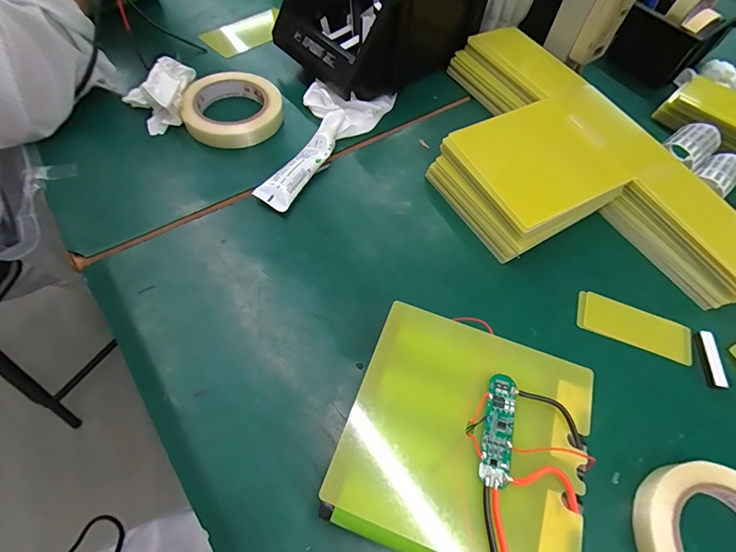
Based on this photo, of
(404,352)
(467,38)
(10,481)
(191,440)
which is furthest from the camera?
(10,481)

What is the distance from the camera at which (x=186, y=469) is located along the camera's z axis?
289 mm

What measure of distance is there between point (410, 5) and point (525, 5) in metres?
0.210

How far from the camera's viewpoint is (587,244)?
0.425 m

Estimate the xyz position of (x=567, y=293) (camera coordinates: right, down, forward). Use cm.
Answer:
(19.7, 1.7, 38.7)

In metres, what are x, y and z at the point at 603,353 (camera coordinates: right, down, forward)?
(0.216, 0.071, 0.361)

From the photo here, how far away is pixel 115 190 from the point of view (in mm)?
400

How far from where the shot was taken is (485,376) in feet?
0.857

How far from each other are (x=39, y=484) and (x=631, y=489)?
119.1 centimetres

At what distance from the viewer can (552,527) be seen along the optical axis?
0.717 feet

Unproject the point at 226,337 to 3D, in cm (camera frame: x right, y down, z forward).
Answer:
(-12.0, 5.2, 33.5)

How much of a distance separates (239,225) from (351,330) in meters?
0.160

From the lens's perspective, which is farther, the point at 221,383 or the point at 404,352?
the point at 221,383

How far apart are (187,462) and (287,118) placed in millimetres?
373

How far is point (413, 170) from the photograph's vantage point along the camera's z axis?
0.461 metres

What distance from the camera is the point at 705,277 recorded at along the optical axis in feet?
1.250

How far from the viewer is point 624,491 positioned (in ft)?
0.985

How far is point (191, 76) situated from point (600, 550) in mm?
607

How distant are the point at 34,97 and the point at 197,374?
0.304 metres

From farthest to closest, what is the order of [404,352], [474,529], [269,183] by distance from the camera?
1. [269,183]
2. [404,352]
3. [474,529]

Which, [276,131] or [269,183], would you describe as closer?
[269,183]

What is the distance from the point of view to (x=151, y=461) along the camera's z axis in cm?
98.0

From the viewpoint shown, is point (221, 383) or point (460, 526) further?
point (221, 383)
